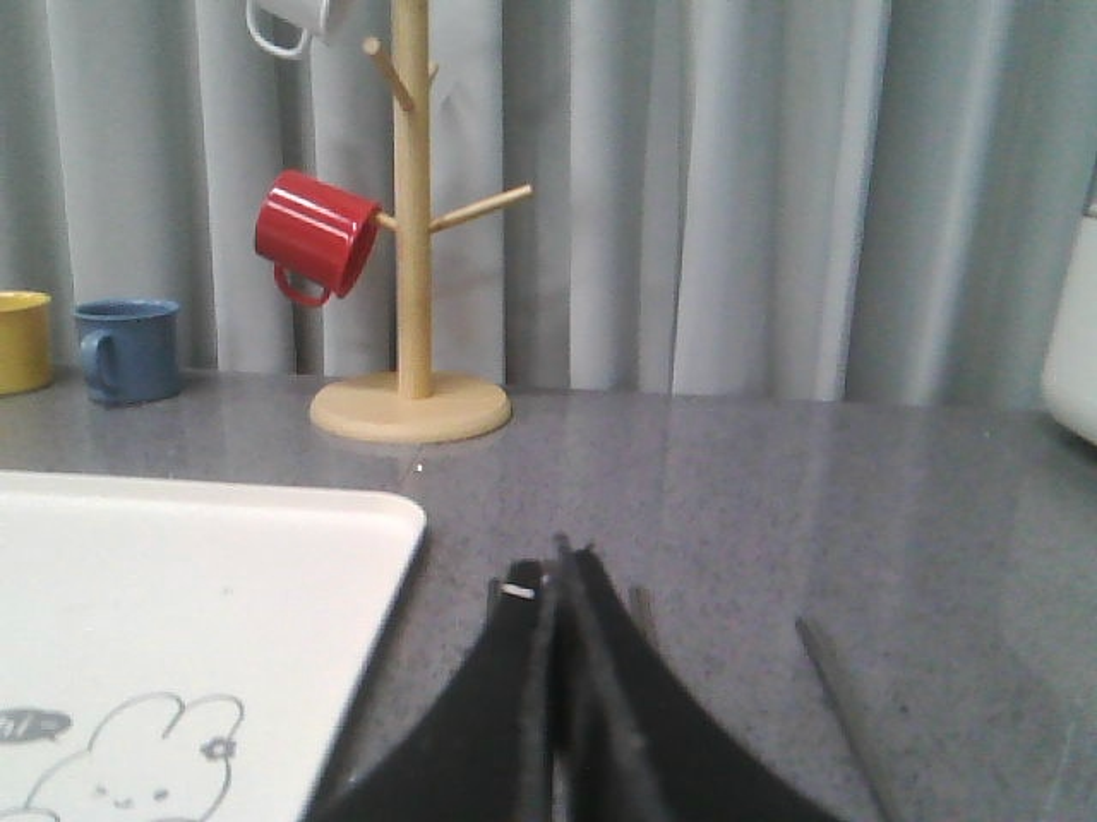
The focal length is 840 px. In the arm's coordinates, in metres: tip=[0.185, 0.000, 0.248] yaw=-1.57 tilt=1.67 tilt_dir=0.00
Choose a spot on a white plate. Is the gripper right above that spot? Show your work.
White plate: pixel (192, 624)
Going straight down, the gripper lands: below the image
Offset right in the image ≈ -0.156 m
Offset up in the image ≈ 0.212 m
Image right, in the arm's axes = (cos(yaw), sin(yaw)) = (cos(-1.57), sin(-1.57)) = (0.001, -1.000)
Image up, in the arm's axes = (-sin(yaw), cos(yaw)) = (1.000, 0.001)
Move = offset right * image right + offset up * image up = -0.156 * (0.001, -1.000) + 0.212 * (1.000, 0.001) = (0.212, 0.156) m
Goal = tip + move = (0.185, 0.000) + (0.212, 0.156) = (0.397, 0.156) m
Length of the move = sqrt(0.212^2 + 0.156^2) = 0.263 m
Lined up (within 0.02 m)? 0.263 >= 0.02, so no
